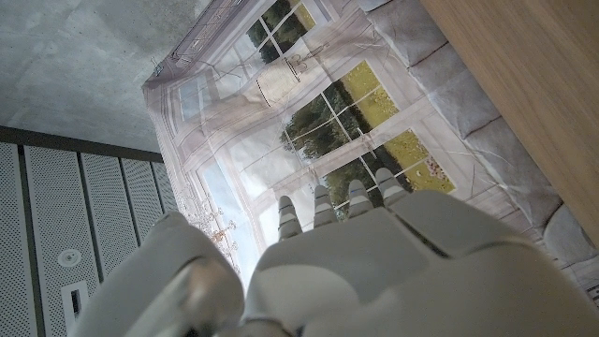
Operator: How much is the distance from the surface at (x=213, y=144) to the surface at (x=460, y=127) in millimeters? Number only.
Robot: 610
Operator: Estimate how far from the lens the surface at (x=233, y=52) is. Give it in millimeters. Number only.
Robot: 725
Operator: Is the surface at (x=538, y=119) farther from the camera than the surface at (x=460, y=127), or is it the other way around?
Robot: surface at (x=460, y=127)
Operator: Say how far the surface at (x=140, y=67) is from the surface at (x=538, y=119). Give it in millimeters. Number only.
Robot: 1336
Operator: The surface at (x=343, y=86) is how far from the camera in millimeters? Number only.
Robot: 533
